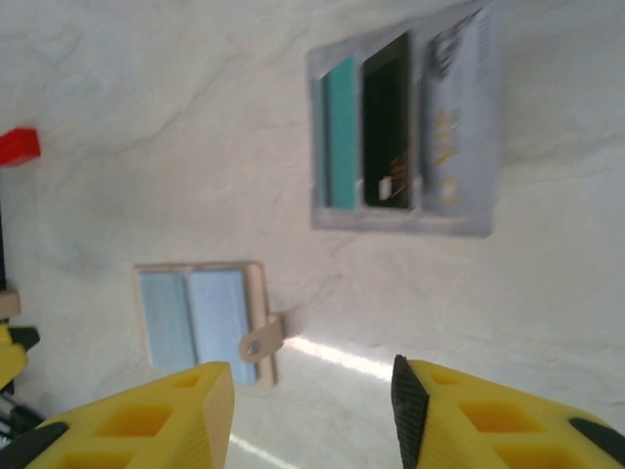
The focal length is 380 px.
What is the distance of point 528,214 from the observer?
21.5 cm

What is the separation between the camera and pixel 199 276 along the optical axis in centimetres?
32.9

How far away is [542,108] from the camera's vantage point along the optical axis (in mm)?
205

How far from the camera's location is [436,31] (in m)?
0.178

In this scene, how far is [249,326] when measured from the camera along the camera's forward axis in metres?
0.313

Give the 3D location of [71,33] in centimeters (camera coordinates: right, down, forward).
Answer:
(-24.0, -20.5, 38.6)

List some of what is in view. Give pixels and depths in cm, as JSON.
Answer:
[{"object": "stud", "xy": [253, 346], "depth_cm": 28.4}]

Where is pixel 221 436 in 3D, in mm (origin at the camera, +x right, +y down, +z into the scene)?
(-19, 43, 82)

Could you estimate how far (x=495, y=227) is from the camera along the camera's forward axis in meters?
0.223

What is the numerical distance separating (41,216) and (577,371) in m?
0.537

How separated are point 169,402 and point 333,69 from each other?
0.211m

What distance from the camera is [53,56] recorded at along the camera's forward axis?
0.406 metres

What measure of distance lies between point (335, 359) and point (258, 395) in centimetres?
8.7

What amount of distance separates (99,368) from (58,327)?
0.084m

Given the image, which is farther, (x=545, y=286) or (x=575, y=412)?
(x=545, y=286)

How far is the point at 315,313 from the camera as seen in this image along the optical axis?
289 millimetres

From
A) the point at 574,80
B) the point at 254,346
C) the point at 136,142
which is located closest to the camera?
the point at 574,80
